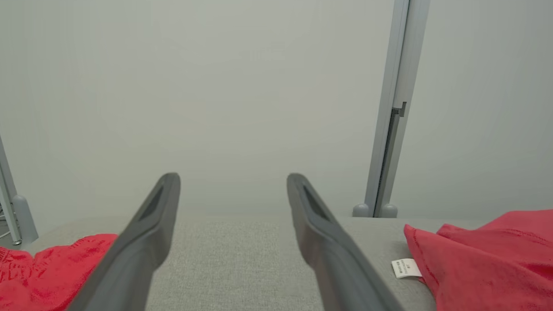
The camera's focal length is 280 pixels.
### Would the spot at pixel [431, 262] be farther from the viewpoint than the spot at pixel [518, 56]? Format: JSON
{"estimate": false}

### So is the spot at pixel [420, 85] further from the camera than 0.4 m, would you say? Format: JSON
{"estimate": true}

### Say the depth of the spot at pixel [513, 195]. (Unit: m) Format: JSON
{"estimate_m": 0.758}

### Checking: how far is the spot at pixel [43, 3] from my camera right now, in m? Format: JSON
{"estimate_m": 0.569}

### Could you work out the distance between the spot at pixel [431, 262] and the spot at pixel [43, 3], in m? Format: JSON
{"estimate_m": 0.861}

